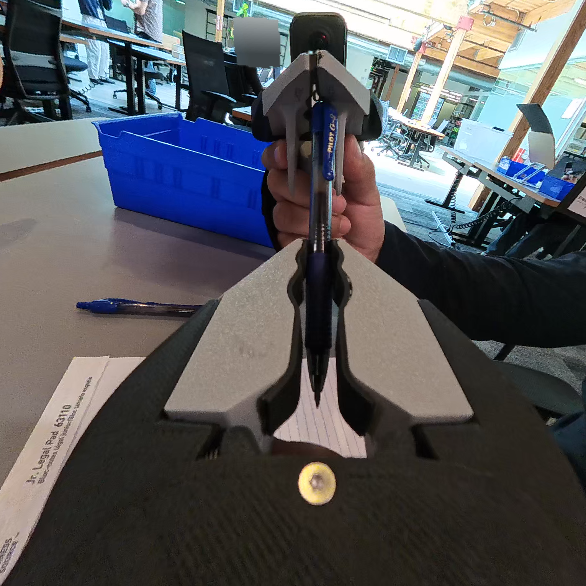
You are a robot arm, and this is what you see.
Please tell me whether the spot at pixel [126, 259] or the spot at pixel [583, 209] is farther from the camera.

the spot at pixel [583, 209]

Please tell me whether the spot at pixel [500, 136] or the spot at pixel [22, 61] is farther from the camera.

the spot at pixel [500, 136]

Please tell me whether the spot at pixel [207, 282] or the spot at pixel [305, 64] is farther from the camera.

the spot at pixel [207, 282]

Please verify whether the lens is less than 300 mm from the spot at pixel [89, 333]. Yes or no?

yes

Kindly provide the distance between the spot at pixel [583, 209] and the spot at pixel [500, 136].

~2938 mm

